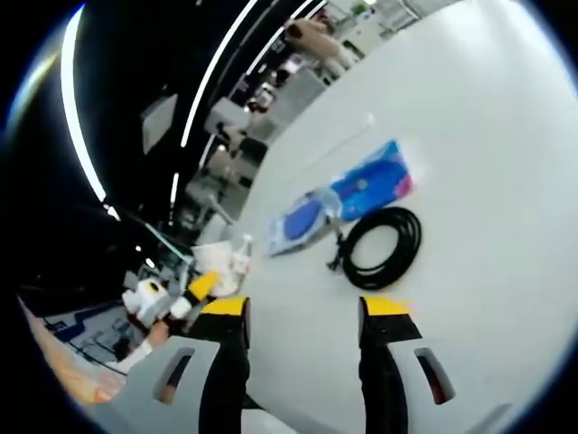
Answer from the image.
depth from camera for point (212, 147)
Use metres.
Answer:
4.109 m
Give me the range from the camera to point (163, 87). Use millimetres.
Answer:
2136 mm
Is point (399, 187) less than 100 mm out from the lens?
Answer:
no
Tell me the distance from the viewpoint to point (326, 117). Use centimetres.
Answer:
60.6 cm
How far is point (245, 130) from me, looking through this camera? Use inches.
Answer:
125.7 in
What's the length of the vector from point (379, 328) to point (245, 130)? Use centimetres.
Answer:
362.6 cm
